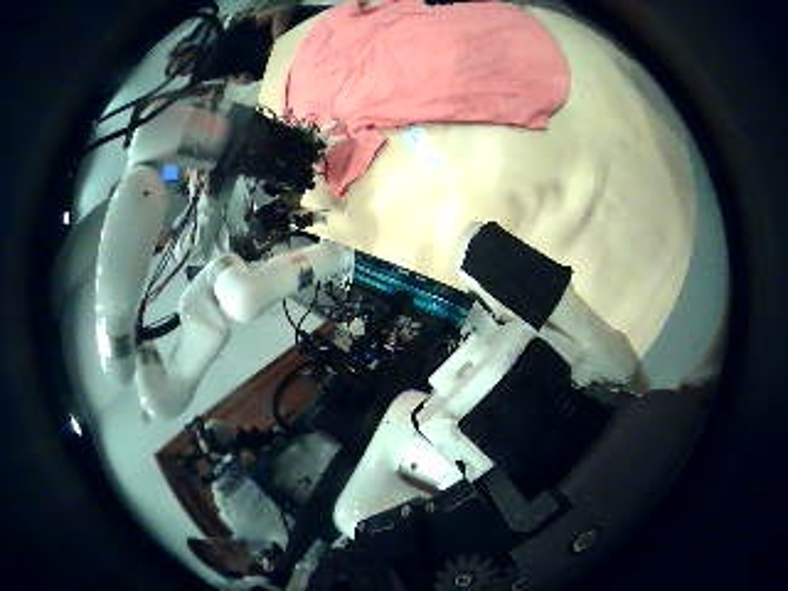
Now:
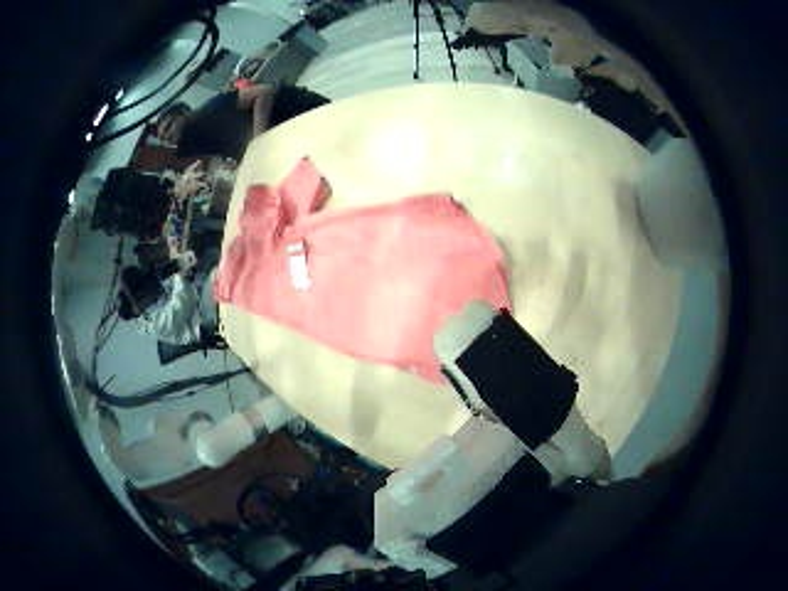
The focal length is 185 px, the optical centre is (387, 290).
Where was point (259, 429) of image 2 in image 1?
[305, 272]
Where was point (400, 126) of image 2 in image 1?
out of view
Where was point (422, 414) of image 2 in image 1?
[506, 184]
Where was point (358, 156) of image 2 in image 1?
out of view
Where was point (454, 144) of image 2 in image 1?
out of view
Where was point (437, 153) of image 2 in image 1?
out of view
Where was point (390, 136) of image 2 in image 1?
out of view
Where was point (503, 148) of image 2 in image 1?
out of view
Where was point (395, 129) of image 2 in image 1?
out of view
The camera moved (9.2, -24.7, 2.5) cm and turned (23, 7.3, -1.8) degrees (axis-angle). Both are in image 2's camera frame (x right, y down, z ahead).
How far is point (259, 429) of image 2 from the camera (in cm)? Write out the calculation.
In image 1: (305, 272)
Lens distortion: too large to triangulate
Estimated depth ≈ 33.5 cm
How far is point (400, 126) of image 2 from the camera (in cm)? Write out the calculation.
In image 1: out of view, so can't triangulate
Estimated depth ≈ 24.5 cm
